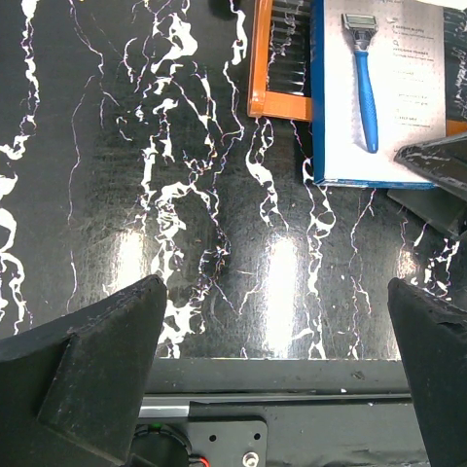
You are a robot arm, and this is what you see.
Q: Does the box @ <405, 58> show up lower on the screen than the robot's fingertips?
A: No.
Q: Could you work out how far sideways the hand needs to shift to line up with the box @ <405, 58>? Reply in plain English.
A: The side-to-side move that centers the gripper on the box @ <405, 58> is 10.4 centimetres to the right.
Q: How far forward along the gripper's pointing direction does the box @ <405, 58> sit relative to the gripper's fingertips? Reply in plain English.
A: The axial distance from the jaws to the box @ <405, 58> is 24.4 centimetres.
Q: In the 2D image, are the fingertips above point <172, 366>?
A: Yes.
